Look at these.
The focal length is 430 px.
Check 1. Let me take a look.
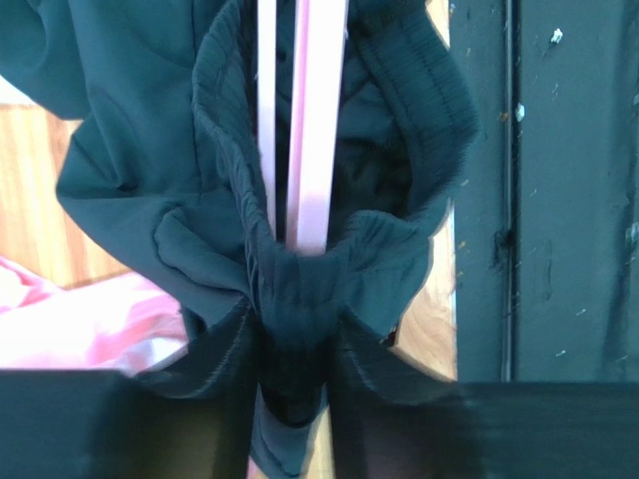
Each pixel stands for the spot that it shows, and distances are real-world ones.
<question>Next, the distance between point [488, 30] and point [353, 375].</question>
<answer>253 mm.</answer>
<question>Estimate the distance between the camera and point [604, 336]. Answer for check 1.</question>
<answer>274 mm.</answer>
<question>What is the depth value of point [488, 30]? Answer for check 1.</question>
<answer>261 mm.</answer>
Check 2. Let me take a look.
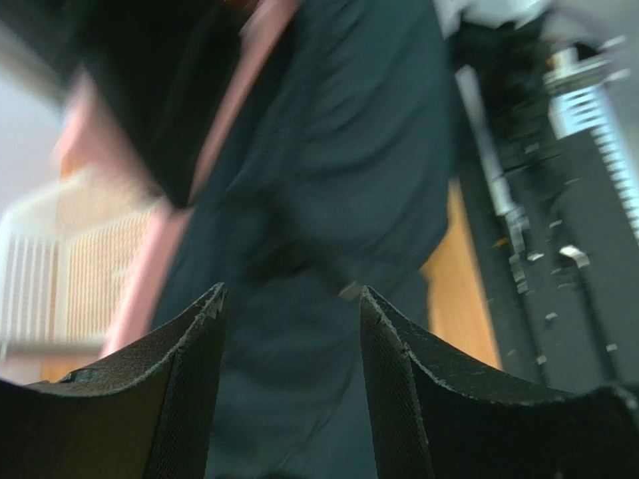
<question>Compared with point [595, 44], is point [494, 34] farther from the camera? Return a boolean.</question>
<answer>False</answer>
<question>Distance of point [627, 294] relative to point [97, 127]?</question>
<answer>475 mm.</answer>
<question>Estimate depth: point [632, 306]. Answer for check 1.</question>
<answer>268 mm.</answer>
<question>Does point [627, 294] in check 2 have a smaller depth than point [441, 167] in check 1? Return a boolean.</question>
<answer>False</answer>
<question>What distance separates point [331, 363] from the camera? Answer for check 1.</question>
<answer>119 mm.</answer>
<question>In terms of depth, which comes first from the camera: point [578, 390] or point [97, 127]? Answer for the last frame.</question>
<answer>Point [97, 127].</answer>
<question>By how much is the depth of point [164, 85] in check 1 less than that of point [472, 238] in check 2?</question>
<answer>274 mm.</answer>
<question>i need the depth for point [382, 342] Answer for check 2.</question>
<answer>110 mm.</answer>
